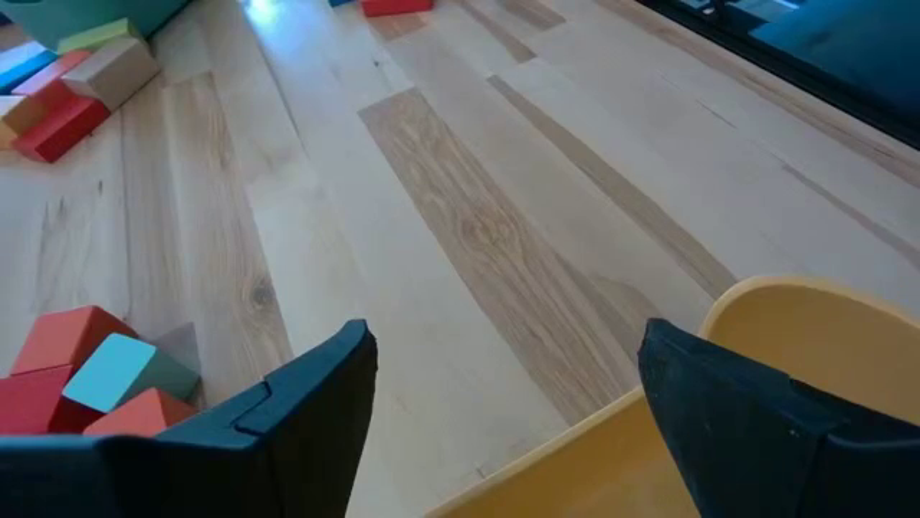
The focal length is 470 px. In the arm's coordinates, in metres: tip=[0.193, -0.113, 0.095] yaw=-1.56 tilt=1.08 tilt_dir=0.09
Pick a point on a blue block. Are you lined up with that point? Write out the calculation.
Blue block: pixel (130, 367)
Going straight down, the gripper lands at: (526, 469)
Gap right in the picture ≈ -0.160 m
Gap up in the picture ≈ 0.036 m
Picture right, in the arm's axes = (cos(yaw), sin(yaw)) = (cos(-1.56), sin(-1.56)) = (0.011, -1.000)
Picture up, in the arm's axes = (-sin(yaw), cos(yaw)) = (1.000, 0.011)
Move = gap right × picture right + gap up × picture up = -0.160 × (0.011, -1.000) + 0.036 × (1.000, 0.011) = (0.034, 0.160) m
New position = tip + move = (0.193, -0.113) + (0.034, 0.160) = (0.227, 0.047) m
Length of the move = √(0.034² + 0.160²) = 0.164 m
Lined up (within 0.02 m)? 0.164 ≥ 0.02, so no
